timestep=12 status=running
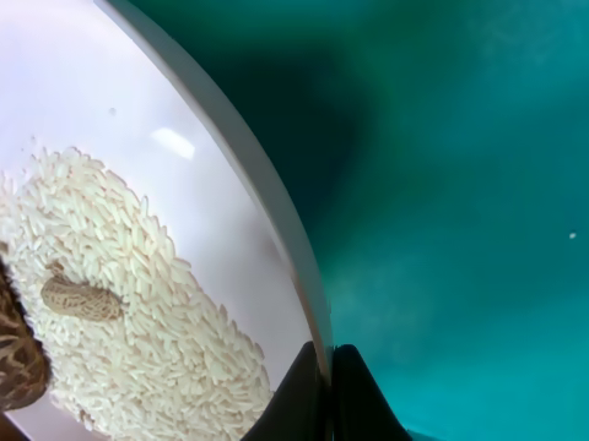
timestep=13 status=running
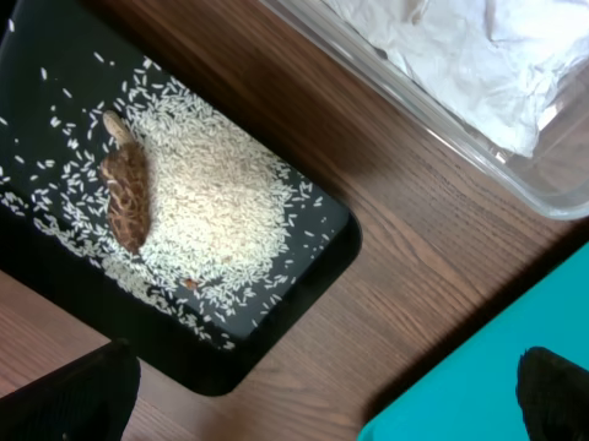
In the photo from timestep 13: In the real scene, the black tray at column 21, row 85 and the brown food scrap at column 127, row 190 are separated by 4.0 inches, point to point.
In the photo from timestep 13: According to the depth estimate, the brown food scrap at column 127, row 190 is 10.5 inches from the camera.
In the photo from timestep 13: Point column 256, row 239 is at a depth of 11.3 inches.
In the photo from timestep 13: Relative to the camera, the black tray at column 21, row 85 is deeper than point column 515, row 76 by 4.1 inches.
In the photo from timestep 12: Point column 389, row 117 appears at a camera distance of 5.6 inches.
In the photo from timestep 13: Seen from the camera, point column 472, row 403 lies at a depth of 12.1 inches.
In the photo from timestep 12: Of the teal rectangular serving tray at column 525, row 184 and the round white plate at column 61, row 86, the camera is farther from the teal rectangular serving tray.
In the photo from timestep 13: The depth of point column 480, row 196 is 9.9 inches.
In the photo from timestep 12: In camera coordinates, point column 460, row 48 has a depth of 5.0 inches.
